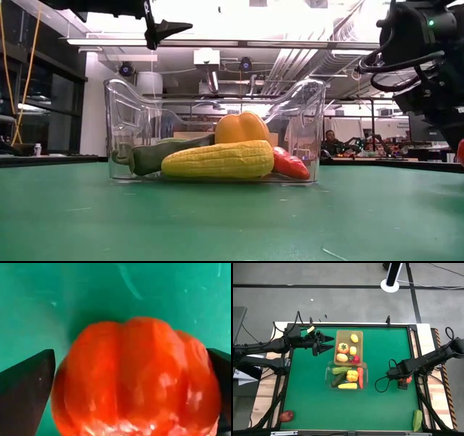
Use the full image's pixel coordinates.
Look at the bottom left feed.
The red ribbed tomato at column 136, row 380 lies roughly 1.2 inches from the fingertips.
